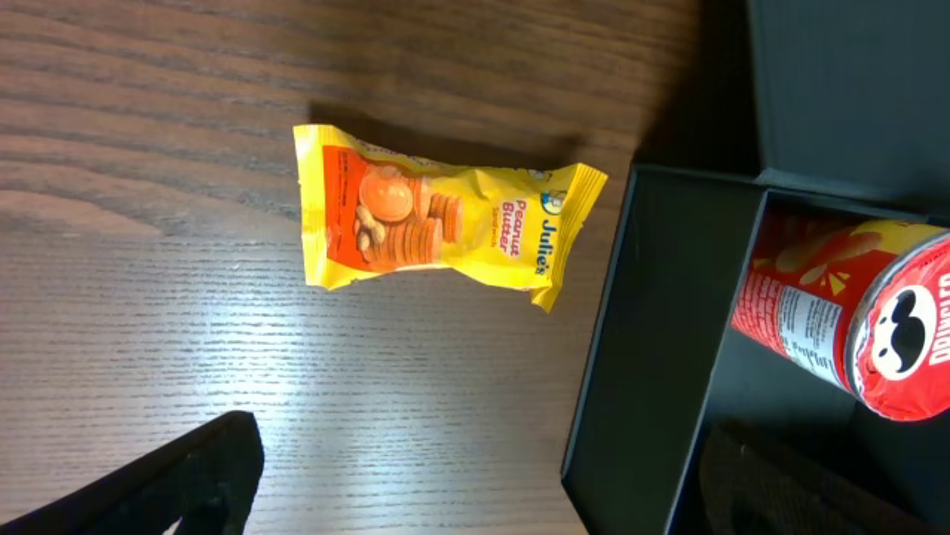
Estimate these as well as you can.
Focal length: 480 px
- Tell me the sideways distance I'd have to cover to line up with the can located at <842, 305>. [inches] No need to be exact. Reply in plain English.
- Laterally, the can located at <842, 305> lies away from the gripper tips by 5 in right.
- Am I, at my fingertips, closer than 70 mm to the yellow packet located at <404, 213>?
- No.
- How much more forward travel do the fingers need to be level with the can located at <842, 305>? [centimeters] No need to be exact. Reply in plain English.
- Moving straight along its axis, the tool tip reaches the level of the can located at <842, 305> after 8 cm.
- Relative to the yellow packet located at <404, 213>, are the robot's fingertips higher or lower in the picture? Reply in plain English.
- The robot's fingertips are lower in the picture.
